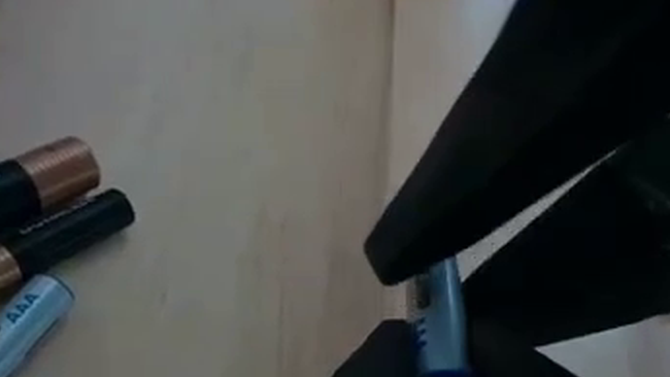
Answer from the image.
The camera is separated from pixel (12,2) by 18.4 cm.
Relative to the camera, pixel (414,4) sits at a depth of 29.3 cm.
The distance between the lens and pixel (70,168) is 15.1 cm.
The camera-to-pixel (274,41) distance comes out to 23.0 cm.
